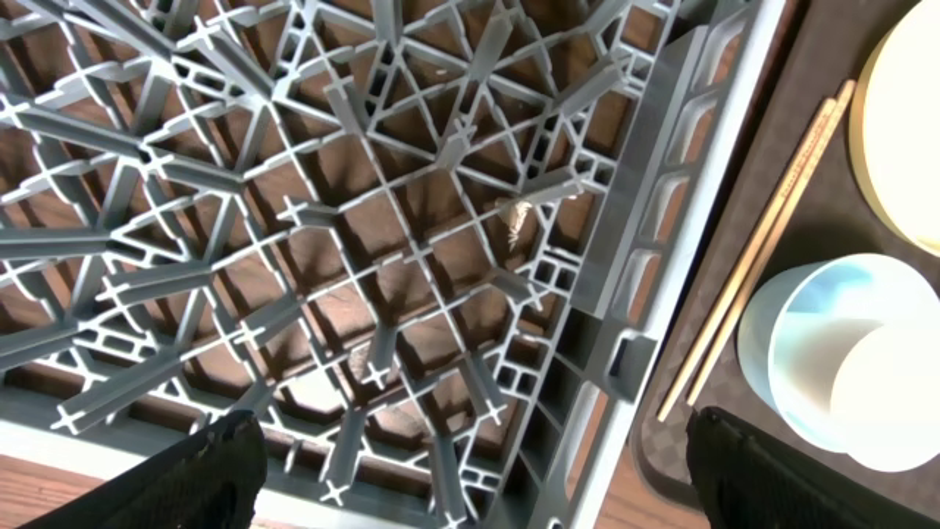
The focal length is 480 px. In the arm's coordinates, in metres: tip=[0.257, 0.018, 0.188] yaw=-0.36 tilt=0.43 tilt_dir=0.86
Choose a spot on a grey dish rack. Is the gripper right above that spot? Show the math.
Grey dish rack: at (614, 281)
Spot straight below the gripper: (420, 303)
Error right in the image ≈ 0.099 m
Error up in the image ≈ 0.018 m
Image right, in the arm's axes = (cos(yaw), sin(yaw)) = (cos(-0.36), sin(-0.36)) = (0.936, -0.352)
Image up, in the arm's axes = (-sin(yaw), cos(yaw)) = (0.352, 0.936)
Move = error right × image right + error up × image up = 0.099 × (0.936, -0.352) + 0.018 × (0.352, 0.936) = (0.099, -0.018) m
New position = tip + move = (0.257, 0.018) + (0.099, -0.018) = (0.356, 0.000) m
Length of the move = √(0.099² + (-0.018)²) = 0.101 m
Lined up (within 0.02 m)? 0.101 ≥ 0.02, so no
